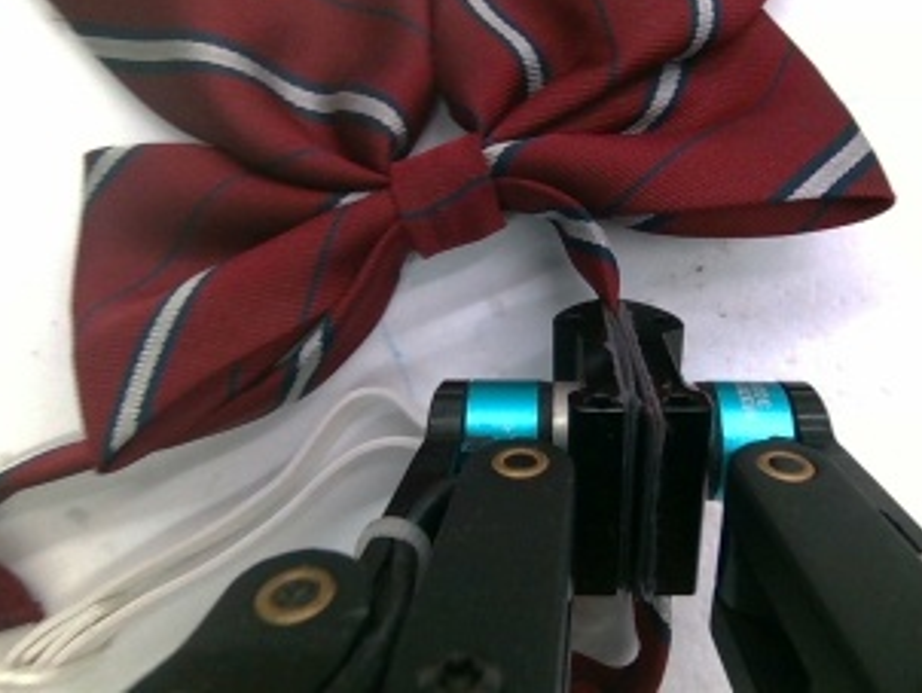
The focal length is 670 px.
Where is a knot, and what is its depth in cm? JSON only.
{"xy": [441, 181], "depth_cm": 10.8}
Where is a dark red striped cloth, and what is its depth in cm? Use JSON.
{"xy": [648, 111], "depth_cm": 11.4}
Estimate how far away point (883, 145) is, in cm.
12.3
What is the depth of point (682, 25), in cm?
11.0
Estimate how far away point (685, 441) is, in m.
0.077
